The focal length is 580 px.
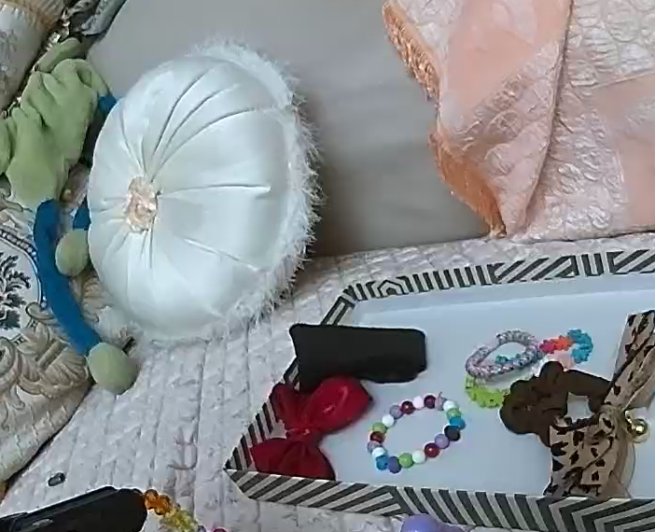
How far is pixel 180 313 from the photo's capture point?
684 millimetres

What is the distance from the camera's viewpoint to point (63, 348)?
2.484 feet

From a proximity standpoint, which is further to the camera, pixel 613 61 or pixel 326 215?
pixel 326 215

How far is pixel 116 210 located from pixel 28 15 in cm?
51.2

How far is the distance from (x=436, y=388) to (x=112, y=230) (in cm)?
52.7

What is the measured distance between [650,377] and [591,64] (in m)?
0.303

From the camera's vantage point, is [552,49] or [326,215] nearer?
[552,49]

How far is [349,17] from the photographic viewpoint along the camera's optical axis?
625 millimetres

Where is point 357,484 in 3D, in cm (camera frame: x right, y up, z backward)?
(1.7, -12.8, -32.0)

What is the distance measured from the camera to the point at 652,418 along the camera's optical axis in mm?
297

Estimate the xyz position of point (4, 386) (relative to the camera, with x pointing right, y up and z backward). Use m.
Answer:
(-0.445, -0.137, -0.687)

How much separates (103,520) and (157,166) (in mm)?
555

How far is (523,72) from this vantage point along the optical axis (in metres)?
0.483

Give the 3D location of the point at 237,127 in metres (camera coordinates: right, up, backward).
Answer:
(-0.102, 0.160, -0.637)

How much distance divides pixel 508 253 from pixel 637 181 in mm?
151

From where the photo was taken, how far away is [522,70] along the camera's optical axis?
0.483 metres

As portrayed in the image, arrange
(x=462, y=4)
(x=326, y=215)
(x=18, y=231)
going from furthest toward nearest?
(x=18, y=231)
(x=326, y=215)
(x=462, y=4)

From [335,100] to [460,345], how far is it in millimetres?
357

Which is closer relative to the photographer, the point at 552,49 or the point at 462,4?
the point at 552,49

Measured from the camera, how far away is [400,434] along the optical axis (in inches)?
15.39

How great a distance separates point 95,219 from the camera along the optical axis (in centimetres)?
79.0

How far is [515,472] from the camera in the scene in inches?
12.36

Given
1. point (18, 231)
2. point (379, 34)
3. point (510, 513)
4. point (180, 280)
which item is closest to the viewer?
point (510, 513)
